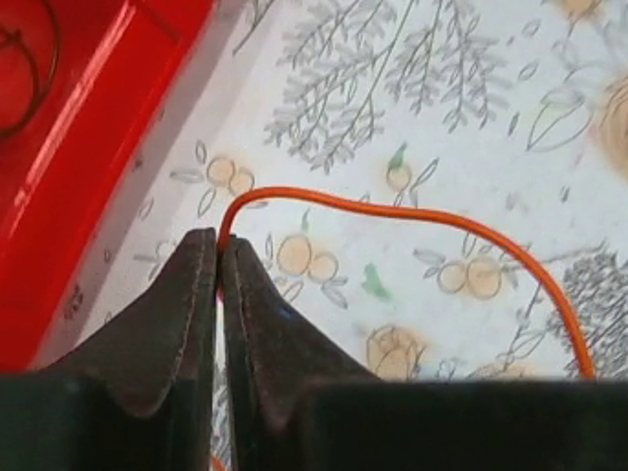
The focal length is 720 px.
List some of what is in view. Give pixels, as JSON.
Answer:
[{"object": "thin orange cable", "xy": [425, 217]}]

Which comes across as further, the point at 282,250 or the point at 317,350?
the point at 282,250

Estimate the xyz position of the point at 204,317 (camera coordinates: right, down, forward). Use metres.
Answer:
(-0.015, 0.011, 0.098)

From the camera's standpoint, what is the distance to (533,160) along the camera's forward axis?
245 millimetres

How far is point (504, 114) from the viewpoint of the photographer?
0.806 feet

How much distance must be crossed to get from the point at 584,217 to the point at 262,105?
111 millimetres

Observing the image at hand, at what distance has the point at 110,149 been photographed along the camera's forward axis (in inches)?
7.81

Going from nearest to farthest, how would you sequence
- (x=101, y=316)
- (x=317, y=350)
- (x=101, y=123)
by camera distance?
1. (x=317, y=350)
2. (x=101, y=123)
3. (x=101, y=316)

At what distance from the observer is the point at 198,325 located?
0.312ft

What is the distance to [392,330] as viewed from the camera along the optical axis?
23.7cm

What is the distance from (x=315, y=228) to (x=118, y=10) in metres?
0.093

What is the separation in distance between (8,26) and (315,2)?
0.347 feet

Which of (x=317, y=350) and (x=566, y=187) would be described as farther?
(x=566, y=187)

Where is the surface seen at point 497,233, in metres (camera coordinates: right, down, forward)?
(0.059, -0.001, 0.242)

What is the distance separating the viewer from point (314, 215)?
23.8 centimetres

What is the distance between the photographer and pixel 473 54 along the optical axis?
24.6cm

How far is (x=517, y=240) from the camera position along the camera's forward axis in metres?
0.243
